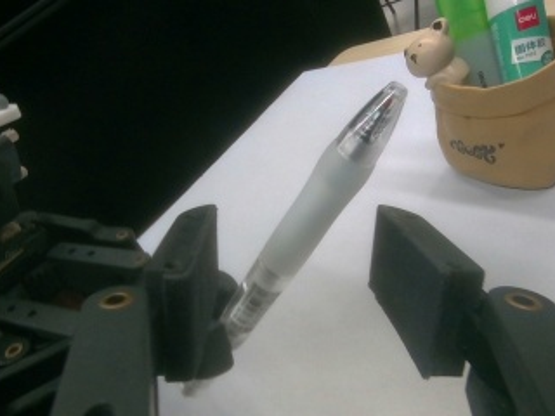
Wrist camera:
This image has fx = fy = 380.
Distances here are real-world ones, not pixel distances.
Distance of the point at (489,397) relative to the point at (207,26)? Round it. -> Roughly 125 cm in a straight line.
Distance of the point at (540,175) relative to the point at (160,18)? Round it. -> Roughly 113 cm in a straight line.
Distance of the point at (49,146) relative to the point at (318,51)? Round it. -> Roughly 89 cm in a straight line.
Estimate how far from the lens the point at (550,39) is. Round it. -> Looks like 21 cm.
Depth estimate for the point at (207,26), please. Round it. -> The camera is 114 cm from the point at (207,26).
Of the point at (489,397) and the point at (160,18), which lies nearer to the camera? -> The nearer one is the point at (489,397).
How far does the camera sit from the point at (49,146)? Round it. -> About 100 cm.
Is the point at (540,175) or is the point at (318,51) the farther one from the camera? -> The point at (318,51) is more distant.
